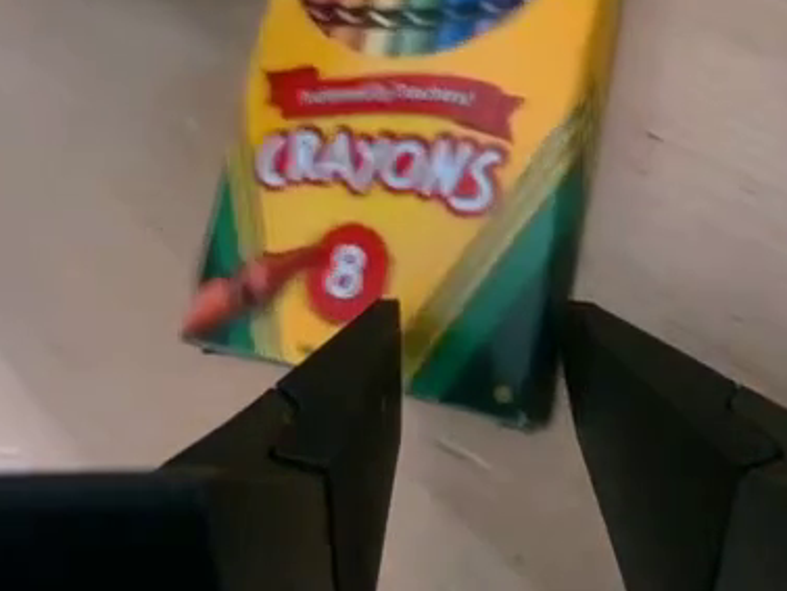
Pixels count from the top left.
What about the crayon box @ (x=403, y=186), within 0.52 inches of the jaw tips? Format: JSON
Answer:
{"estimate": false}
